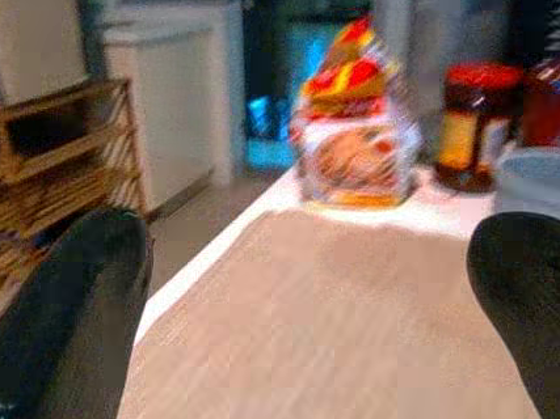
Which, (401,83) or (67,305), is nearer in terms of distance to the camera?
(67,305)

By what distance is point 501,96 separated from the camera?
43.5cm

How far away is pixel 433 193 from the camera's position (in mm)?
476

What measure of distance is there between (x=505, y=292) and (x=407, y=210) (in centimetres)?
35.8

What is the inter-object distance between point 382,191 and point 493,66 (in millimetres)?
150

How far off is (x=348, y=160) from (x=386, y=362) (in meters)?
0.200

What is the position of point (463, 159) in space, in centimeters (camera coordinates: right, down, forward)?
(15.8, -4.4, 46.0)

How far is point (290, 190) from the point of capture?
482 mm

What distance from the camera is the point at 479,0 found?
0.468m

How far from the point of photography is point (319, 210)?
440mm

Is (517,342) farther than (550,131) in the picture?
No

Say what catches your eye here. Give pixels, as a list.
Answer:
- wooden rack (21, 181)

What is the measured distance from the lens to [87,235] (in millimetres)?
82

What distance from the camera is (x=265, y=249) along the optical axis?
0.381 m

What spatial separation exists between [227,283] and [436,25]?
1.048 feet

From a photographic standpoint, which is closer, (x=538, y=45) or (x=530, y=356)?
(x=530, y=356)

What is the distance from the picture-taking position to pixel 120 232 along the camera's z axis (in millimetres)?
86

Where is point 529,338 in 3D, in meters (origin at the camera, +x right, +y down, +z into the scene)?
(0.040, 0.020, 0.085)
